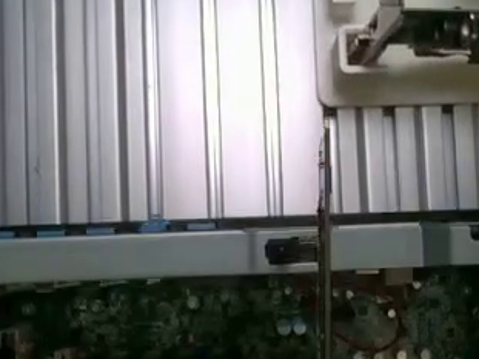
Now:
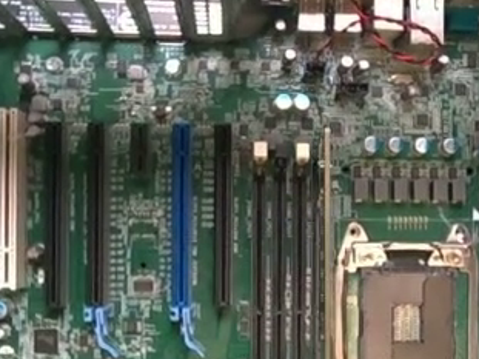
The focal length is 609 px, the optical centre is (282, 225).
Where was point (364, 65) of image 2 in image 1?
[349, 294]
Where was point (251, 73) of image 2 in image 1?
[257, 301]
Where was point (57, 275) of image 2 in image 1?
out of view
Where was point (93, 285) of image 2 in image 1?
out of view
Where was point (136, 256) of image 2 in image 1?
out of view
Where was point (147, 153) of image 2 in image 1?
out of view
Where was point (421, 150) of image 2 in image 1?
out of view
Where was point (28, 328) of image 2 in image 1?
out of view
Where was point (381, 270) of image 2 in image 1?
out of view
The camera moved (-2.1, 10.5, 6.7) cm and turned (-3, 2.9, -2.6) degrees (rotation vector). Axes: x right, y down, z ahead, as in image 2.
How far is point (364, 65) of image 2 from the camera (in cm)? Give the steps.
In image 1: (349, 294)
Lens distortion: small
Corrected for the turn = (349, 294) rotated by (3, -2.9, 2.6) degrees = (315, 264)
Shift in y = 264 − 65 = 199 px
Pixels from centre = 264 − 225 = 39 px
Depth = (focal length × move down − pixels from centre × move ahead) ÷ shift = (609 × 10.5 − 39 × 6.7) ÷ 199 = (6394.5 − 261.3) ÷ 199 = 6133.2 ÷ 199 = 30.8 cm
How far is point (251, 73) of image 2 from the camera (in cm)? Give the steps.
In image 1: (257, 301)
Lens distortion: small
Corrected for the turn = (257, 301) rotated by (3, -2.9, 2.6) degrees = (224, 267)
Shift in y = 267 − 73 = 194 px
Pixels from centre = 267 − 225 = 42 px
Depth = (focal length × move down − pixels from centre × move ahead) ÷ shift = (609 × 10.5 − 42 × 6.7) ÷ 194 = (6394.5 − 281.4) ÷ 194 = 6113.1 ÷ 194 = 31.5 cm
